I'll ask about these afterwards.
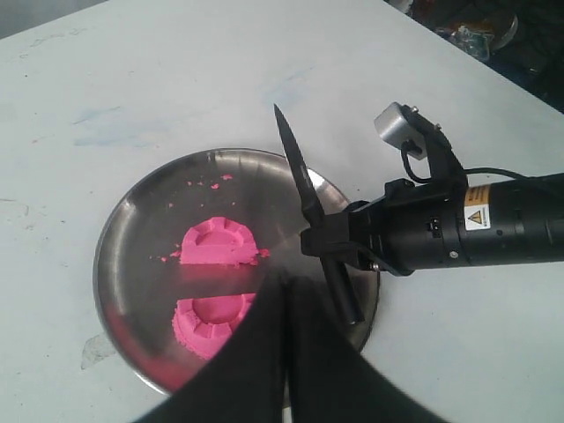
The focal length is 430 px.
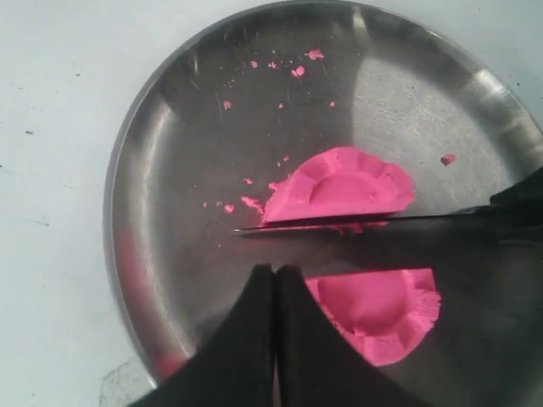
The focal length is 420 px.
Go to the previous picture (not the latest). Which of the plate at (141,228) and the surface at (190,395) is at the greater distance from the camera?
The plate at (141,228)
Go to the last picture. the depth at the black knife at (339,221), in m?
~0.211 metres
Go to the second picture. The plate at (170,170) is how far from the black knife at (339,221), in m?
~0.089 metres
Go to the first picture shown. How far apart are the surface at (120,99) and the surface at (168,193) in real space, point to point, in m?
~0.152 metres
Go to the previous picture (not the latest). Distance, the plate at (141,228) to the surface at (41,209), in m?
~0.095 metres
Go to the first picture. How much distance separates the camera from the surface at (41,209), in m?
~0.417 metres
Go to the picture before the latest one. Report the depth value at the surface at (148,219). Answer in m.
~0.427 metres
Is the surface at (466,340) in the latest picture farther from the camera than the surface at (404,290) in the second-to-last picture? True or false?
False
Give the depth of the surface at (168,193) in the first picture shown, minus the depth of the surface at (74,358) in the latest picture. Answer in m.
0.273 metres
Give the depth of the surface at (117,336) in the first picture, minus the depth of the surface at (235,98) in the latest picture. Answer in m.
0.116 metres
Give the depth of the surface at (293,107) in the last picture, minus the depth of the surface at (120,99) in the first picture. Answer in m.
-0.275 metres
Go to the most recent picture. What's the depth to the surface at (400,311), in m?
~0.177 metres
